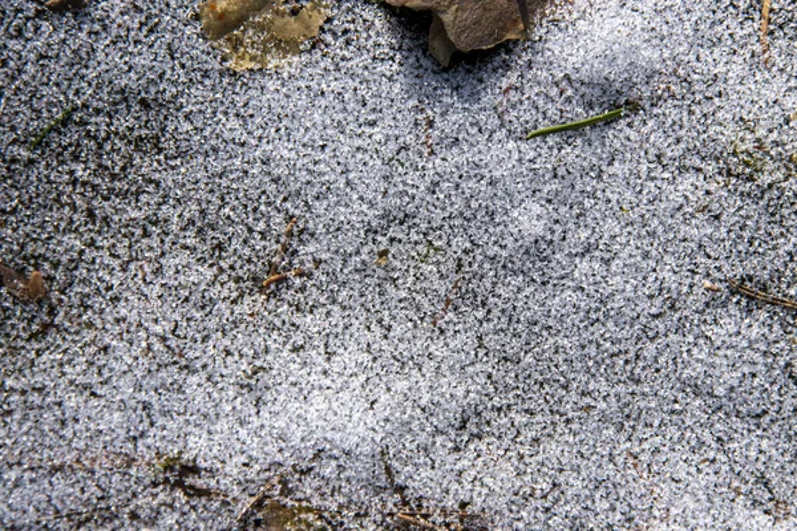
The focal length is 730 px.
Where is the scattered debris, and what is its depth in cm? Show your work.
Pixel: (578, 124)
Edge pixels: (526, 137), (624, 112)
Span in pixels = √((624 - 526)² + (137 - 112)²) = 101 px
True span ≈ 2.4 cm
Distance = focal length · true span / span in pixels = 730 · 2.4 / 101 = 17.3 cm
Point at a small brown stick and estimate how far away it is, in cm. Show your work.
Pixel: (282, 248)
Edge pixels: (270, 276), (294, 218)
Span in pixels = √((294 - 270)² + (276 - 218)²) = 63 px
True span ≈ 1.5 cm
Distance = focal length · true span / span in pixels = 730 · 1.5 / 63 = 17.4 cm
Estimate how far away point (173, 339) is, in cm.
17.8
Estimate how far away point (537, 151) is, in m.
0.175
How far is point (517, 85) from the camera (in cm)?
17.5
